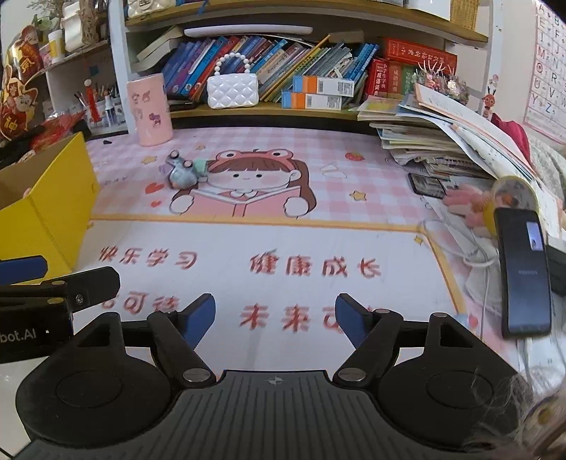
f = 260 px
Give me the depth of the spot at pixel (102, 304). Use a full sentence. The image puts the spot at pixel (102, 304) at a depth of 23.1 centimeters.
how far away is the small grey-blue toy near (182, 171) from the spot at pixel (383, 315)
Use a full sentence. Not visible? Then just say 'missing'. Taking depth into account, the spot at pixel (383, 315) and the small grey-blue toy near (182, 171) are 34.7 centimeters apart.
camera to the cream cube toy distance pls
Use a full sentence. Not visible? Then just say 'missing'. missing
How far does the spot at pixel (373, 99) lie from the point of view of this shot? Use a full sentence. Seen from the camera, the spot at pixel (373, 99) lies at a depth of 49.9 centimeters.
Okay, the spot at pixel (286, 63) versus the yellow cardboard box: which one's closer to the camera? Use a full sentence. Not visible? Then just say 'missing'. Of the spot at pixel (286, 63) and the yellow cardboard box, the camera is closer to the yellow cardboard box.
